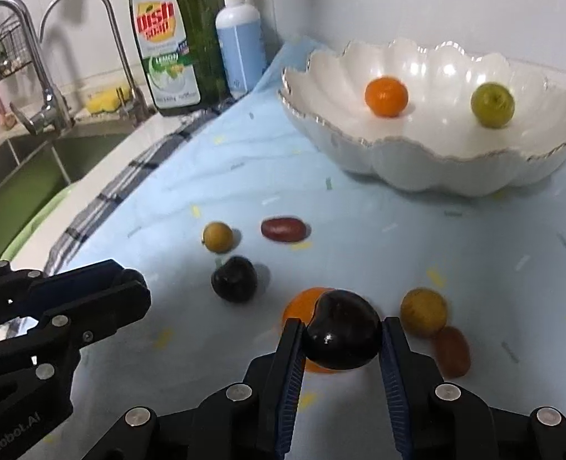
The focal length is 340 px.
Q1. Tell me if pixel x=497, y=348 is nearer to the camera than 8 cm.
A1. no

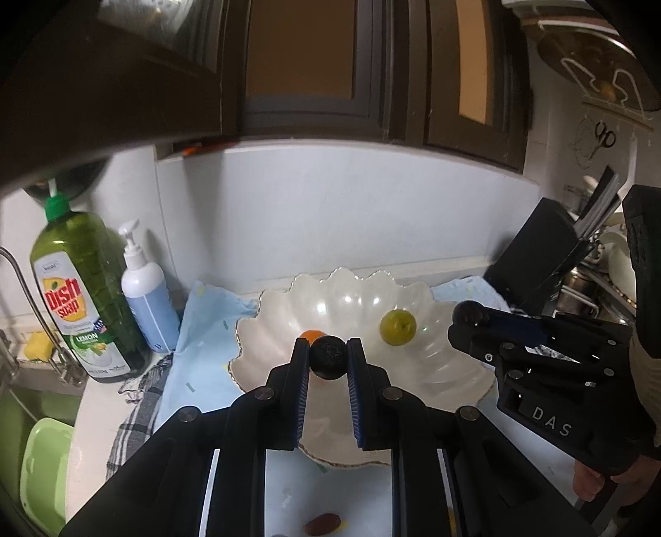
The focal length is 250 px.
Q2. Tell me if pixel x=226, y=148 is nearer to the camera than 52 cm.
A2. yes

